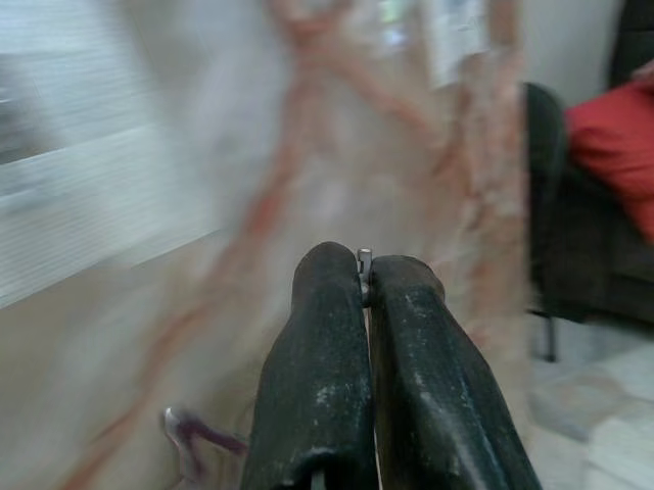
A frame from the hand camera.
Query: Can you tell me whether the spot at pixel 36,445 or the key at 189,434 is closer to the camera?
Result: The spot at pixel 36,445
Query: Please estimate how far the spot at pixel 565,138 lies from the spot at pixel 226,350. I need it in mm. Roughly is fine. Spell it out.
Result: Eight hundred twenty-three millimetres
Query: Between the spot at pixel 135,39 and the spot at pixel 367,135, which is nearer the lens?
Result: The spot at pixel 135,39
Query: Relative to the camera, is the spot at pixel 226,350 nearer than the spot at pixel 565,138? (Y/N)
Result: Y
Query: I need the actual distance from the key at 189,434 to the spot at pixel 367,135, not the on-screen one. I need it in mm. Roughly is fine. Spell it out.
Result: One hundred sixty-six millimetres
Query: So how far away from us is the spot at pixel 169,174 in this picture, in mm? Roughly is fine. Spell it out.
Result: One hundred thirty-nine millimetres
Query: From the spot at pixel 36,445, how far is the spot at pixel 135,39, in mm? Roughly is fine. Spell it out.
Result: One hundred twenty-three millimetres
